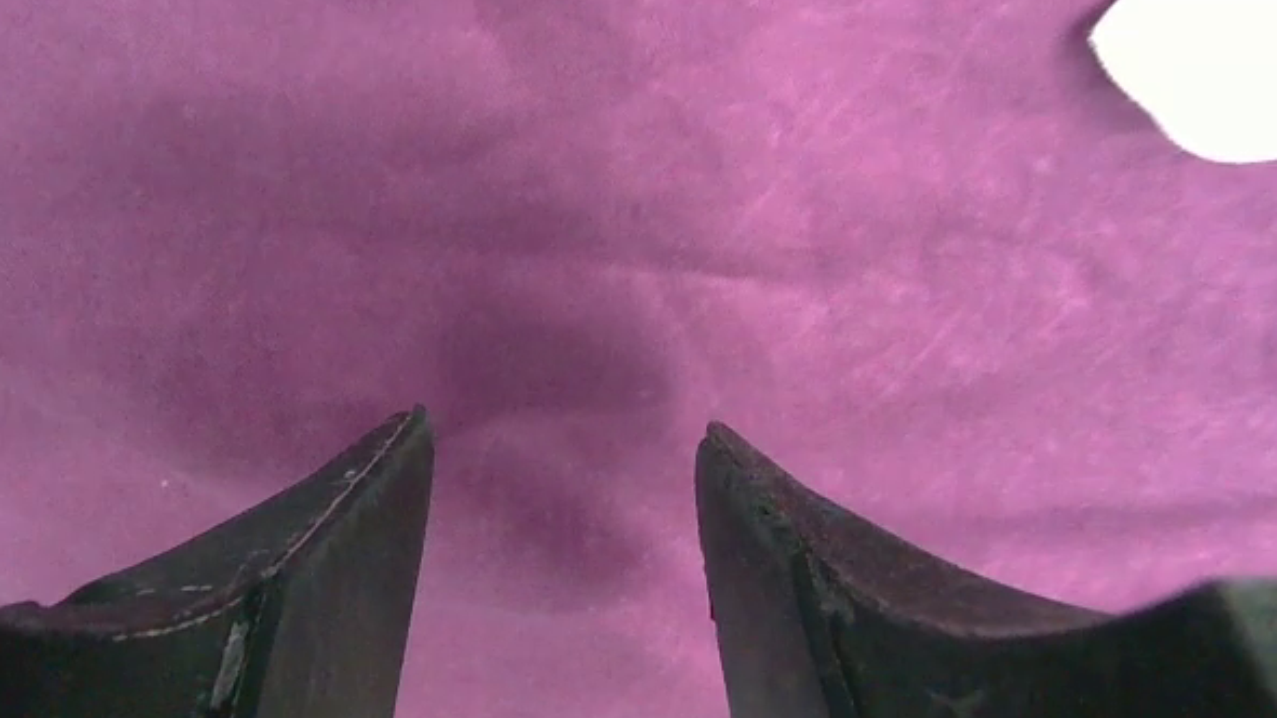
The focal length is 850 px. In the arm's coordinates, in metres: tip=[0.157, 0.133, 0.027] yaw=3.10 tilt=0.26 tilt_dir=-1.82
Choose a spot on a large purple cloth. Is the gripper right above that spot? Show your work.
Large purple cloth: pixel (593, 130)
Spot straight below the gripper: (557, 396)
Gap right in the picture ≈ 0.007 m
Gap up in the picture ≈ 0.051 m
Picture right, in the arm's axes = (cos(yaw), sin(yaw)) = (cos(3.10), sin(3.10)) = (-0.999, 0.042)
Picture up, in the arm's axes = (-sin(yaw), cos(yaw)) = (-0.042, -0.999)
Move = gap right × picture right + gap up × picture up = 0.007 × (-0.999, 0.042) + 0.051 × (-0.042, -0.999) = (-0.009, -0.051) m
Goal = tip + move = (0.157, 0.133) + (-0.009, -0.051) = (0.148, 0.082) m
Distance to move = √((-0.009)² + (-0.051)²) = 0.052 m
Lined up (within 0.02 m)? 0.052 ≥ 0.02, so no
